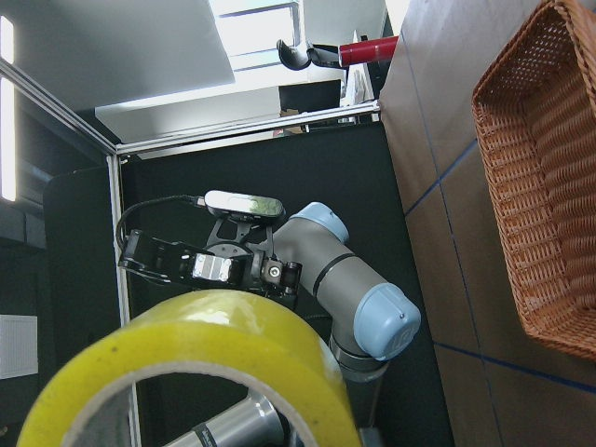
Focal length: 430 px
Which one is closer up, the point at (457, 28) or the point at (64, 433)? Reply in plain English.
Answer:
The point at (64, 433) is the nearer one.
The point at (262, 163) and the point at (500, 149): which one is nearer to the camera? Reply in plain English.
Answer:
The point at (500, 149) is the nearer one.
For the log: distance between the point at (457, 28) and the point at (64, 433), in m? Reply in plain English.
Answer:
Somewhere around 0.82 m.
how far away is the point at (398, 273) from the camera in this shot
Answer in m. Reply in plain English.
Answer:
Its depth is about 1.37 m.
